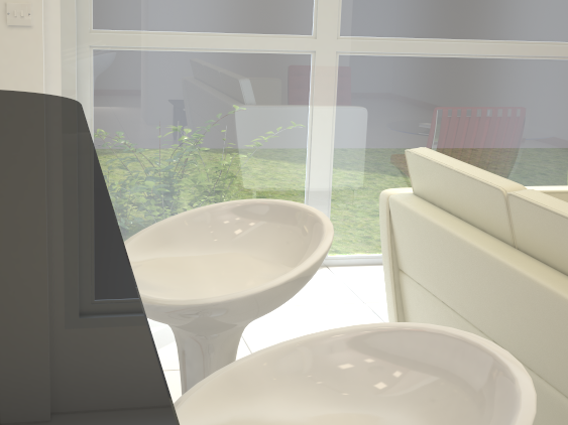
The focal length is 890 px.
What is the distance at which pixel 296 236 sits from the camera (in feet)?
5.99

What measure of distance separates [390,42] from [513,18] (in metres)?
0.73

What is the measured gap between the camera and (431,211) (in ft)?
10.2

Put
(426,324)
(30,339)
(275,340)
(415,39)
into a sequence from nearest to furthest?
(30,339) → (426,324) → (275,340) → (415,39)

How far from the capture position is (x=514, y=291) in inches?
98.9

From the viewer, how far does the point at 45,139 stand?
1303 millimetres

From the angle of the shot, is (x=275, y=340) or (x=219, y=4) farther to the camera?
(x=219, y=4)

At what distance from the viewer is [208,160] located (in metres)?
4.75

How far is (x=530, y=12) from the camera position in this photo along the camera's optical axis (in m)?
5.02

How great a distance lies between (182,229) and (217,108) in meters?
2.85

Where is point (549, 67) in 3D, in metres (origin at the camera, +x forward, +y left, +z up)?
(5.12, -1.50, 0.82)

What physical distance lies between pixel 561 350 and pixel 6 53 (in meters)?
3.00

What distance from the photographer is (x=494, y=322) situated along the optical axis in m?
2.69

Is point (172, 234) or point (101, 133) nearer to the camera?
point (172, 234)

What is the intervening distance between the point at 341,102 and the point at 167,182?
1.04m

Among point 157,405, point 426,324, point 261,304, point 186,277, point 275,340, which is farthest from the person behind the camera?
point 275,340

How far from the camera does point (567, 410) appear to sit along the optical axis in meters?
2.36

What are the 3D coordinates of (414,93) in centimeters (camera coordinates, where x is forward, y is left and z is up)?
(496, -72, 66)

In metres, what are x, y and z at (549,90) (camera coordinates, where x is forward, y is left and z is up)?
(5.16, -1.51, 0.70)

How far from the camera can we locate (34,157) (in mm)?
1149

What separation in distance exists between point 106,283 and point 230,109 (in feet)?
13.5

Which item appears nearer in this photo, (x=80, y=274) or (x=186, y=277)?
(x=80, y=274)

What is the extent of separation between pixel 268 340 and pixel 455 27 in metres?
2.14
